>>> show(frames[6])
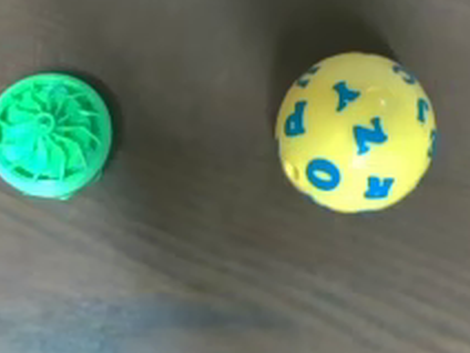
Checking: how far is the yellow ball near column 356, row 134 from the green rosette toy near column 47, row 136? 12.3 cm.
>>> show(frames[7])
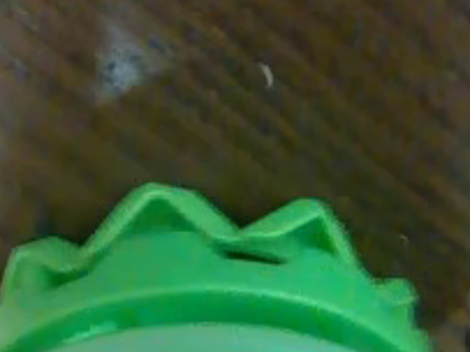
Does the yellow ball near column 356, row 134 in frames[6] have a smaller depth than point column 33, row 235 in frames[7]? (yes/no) No.
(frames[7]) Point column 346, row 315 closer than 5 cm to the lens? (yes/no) No.
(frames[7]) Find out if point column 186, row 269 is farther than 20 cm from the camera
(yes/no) No.
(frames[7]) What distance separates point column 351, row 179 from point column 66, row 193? 3.0 cm.
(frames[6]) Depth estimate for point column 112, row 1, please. 33.5 cm.
